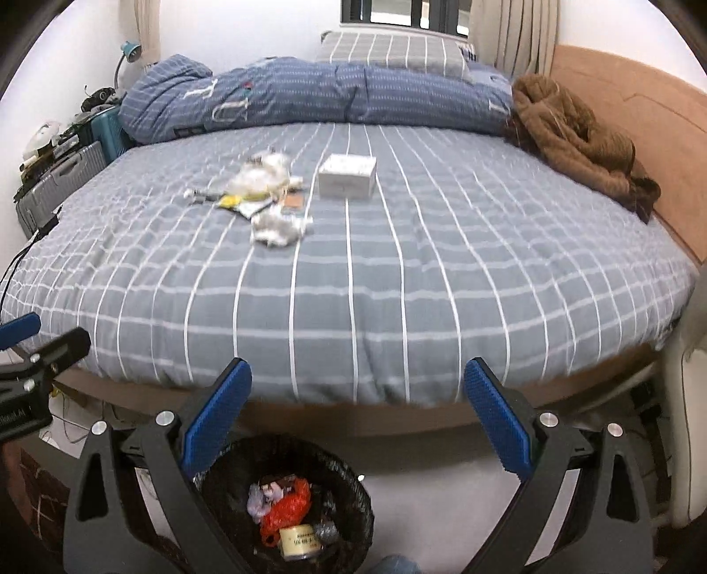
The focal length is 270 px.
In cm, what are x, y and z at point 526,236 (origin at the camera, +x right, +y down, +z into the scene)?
(22.7, -7.1, 31.8)

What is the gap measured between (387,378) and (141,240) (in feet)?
1.151

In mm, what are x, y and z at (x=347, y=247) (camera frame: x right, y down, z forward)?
(-12, -40, 265)

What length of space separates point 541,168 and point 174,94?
4.417 feet

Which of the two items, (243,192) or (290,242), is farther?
(243,192)

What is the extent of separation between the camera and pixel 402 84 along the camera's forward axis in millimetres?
702

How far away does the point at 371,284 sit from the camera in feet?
0.766

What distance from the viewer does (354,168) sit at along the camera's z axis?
34.1cm

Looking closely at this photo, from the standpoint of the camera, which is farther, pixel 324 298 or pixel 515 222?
pixel 515 222

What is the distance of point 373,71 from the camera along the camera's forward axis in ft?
2.273

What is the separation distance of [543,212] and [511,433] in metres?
0.434

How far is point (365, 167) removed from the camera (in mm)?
344

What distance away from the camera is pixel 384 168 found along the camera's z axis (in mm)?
445

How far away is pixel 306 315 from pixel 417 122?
0.857 m

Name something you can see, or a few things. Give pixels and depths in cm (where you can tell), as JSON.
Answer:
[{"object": "wooden headboard", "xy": [619, 115]}, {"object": "black-lined bin", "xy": [285, 512], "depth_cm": 35.7}, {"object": "white box", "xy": [347, 176], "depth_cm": 33.1}, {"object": "crumpled white tissue", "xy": [278, 230], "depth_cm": 25.6}, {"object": "yellow packet", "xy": [229, 201], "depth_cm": 33.2}]

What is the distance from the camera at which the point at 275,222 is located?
0.253m

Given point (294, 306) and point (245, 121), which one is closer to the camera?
point (294, 306)

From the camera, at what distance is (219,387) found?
8.6 centimetres
